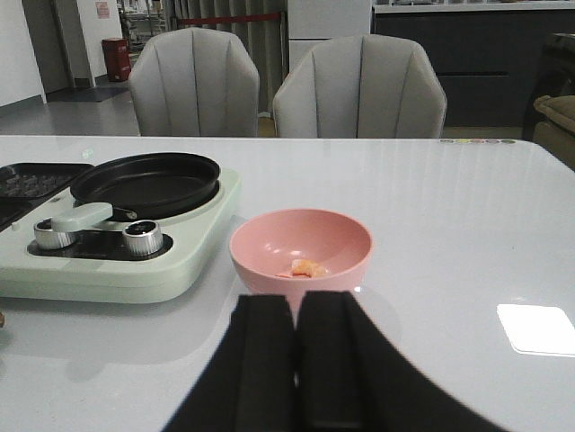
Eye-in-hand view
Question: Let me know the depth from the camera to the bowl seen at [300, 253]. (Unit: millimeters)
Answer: 455 mm or so.

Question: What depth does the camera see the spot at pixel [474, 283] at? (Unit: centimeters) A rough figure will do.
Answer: I'd say 44 cm.

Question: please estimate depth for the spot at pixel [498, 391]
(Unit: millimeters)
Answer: Close to 319 mm.

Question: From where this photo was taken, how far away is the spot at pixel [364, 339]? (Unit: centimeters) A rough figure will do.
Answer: Roughly 9 cm from the viewpoint.

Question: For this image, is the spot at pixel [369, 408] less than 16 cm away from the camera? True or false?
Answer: True

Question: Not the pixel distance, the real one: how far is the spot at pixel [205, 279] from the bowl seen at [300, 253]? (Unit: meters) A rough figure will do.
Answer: I get 0.10 m.

